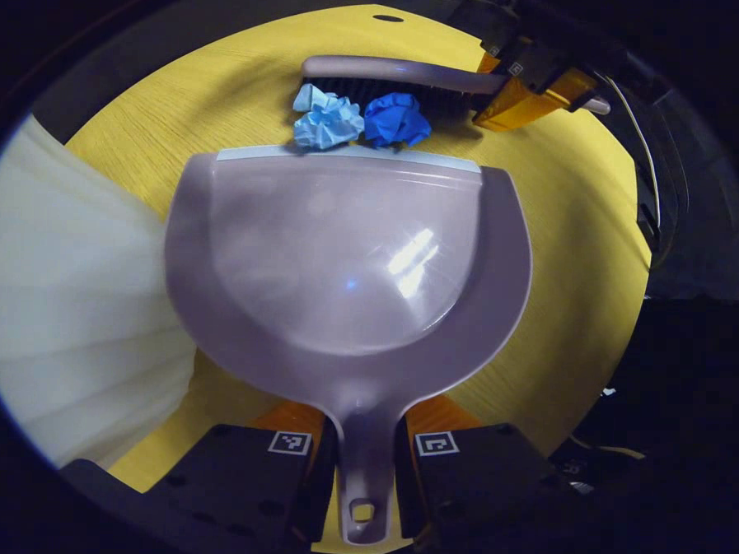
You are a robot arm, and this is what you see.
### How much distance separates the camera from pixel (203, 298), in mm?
The camera is 129 mm from pixel (203, 298).

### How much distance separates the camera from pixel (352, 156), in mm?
The camera is 164 mm from pixel (352, 156).

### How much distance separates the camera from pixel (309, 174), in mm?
The camera is 161 mm from pixel (309, 174).

